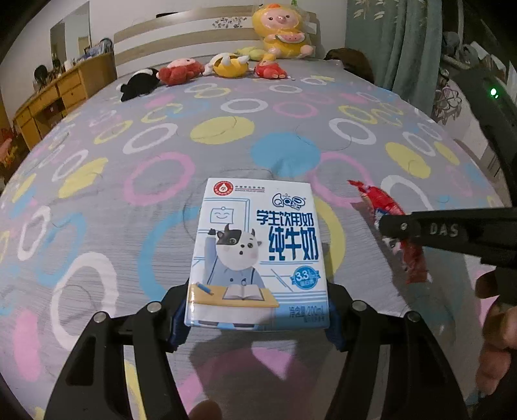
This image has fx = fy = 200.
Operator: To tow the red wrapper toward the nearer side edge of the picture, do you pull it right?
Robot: yes
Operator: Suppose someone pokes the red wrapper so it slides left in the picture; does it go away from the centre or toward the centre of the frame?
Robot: toward the centre
